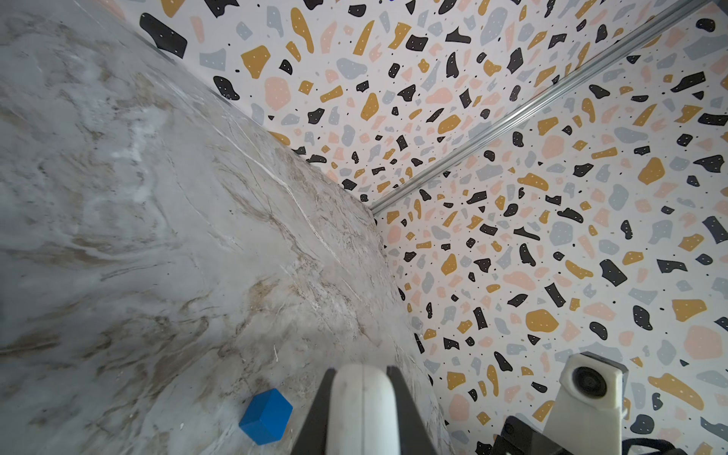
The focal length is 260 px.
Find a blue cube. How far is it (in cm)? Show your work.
Pixel: (266, 415)
Edges: (247, 406), (286, 427)
Apparent span = √((286 - 247)² + (427 - 406)²) = 44 px
Real span ≈ 4.1 cm
Distance = focal length · real span / apparent span = 260 · 4.1 / 44 = 24.2 cm
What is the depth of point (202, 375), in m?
0.230
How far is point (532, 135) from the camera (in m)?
0.723
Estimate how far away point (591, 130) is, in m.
0.660
